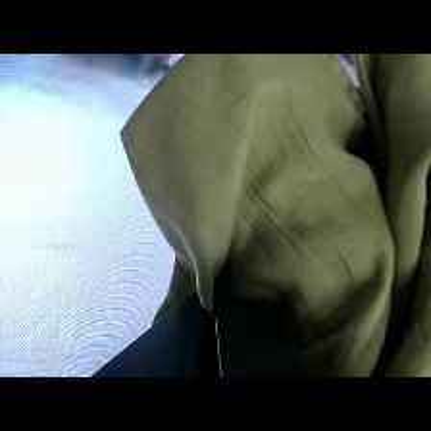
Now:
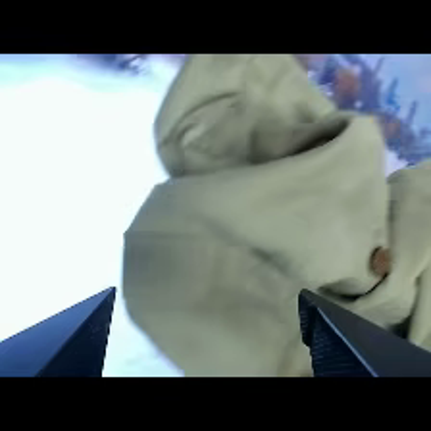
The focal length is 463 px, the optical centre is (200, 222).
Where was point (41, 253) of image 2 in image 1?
out of view
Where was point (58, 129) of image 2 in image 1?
out of view
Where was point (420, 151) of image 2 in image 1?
out of view
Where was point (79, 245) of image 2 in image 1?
out of view
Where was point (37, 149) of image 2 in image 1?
out of view
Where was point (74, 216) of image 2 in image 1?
out of view
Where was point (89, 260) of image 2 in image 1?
out of view
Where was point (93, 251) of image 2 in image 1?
out of view
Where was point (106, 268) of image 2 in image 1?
out of view
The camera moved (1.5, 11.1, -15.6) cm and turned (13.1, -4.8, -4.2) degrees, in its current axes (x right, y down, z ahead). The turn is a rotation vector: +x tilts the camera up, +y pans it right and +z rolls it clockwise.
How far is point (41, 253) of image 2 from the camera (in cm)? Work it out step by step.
Same point in image 1: out of view, so can't triangulate
Estimated depth ≈ 29.3 cm
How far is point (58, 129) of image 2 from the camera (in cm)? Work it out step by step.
Same point in image 1: out of view, so can't triangulate
Estimated depth ≈ 28.4 cm
